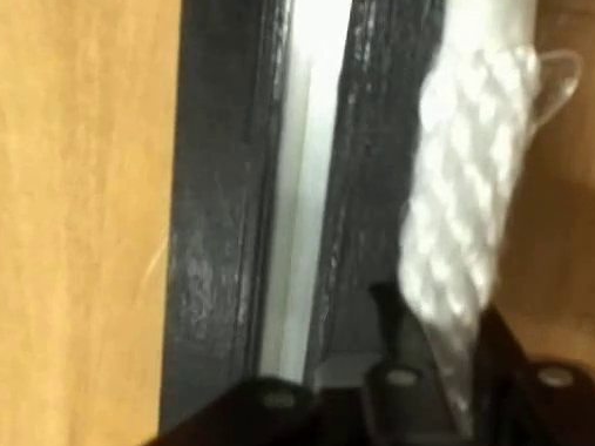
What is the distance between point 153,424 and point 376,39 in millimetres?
175

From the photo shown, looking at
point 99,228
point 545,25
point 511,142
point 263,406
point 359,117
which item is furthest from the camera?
point 99,228

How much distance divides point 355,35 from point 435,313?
0.055 metres

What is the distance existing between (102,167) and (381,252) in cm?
13.1

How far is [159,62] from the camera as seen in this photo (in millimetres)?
254

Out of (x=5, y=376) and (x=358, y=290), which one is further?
(x=5, y=376)

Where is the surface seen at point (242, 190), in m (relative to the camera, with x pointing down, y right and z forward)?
(-0.007, -0.012, 0.186)

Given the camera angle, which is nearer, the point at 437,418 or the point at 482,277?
the point at 437,418

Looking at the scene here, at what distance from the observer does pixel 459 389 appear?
0.149 meters

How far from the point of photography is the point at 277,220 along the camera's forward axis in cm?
18.3

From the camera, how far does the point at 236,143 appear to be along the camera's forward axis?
0.184 meters

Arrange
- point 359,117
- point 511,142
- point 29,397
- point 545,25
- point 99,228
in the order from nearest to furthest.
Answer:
point 511,142 < point 359,117 < point 545,25 < point 99,228 < point 29,397

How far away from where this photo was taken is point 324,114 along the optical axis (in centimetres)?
17.3

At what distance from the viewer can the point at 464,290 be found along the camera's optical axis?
0.494ft

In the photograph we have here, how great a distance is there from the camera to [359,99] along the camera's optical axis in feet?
0.552

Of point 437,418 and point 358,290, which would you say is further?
point 358,290

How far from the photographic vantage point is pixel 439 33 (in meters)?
0.159

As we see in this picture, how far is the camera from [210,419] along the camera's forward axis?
0.376 ft

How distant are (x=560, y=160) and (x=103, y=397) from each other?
17.6cm

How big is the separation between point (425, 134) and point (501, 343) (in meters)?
0.039

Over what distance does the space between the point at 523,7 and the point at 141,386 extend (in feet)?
0.627

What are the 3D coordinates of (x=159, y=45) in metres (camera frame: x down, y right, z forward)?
(-0.052, -0.041, 0.253)

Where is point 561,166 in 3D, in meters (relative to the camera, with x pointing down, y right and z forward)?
(-0.013, 0.063, 0.207)
